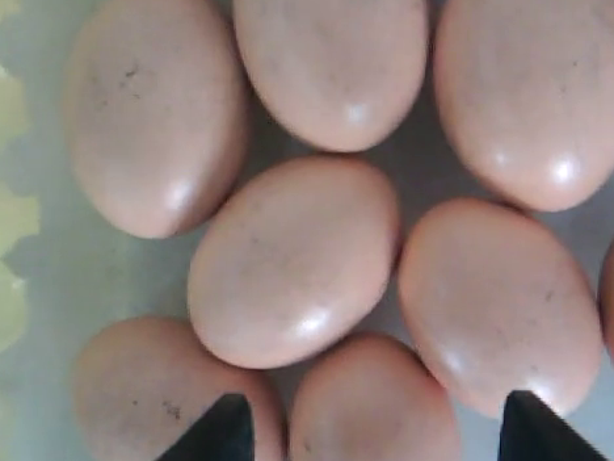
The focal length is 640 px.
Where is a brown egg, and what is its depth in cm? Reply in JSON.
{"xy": [375, 451], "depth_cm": 14.8}
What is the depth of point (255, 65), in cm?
13.7
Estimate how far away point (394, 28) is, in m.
0.134
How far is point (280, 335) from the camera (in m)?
0.144
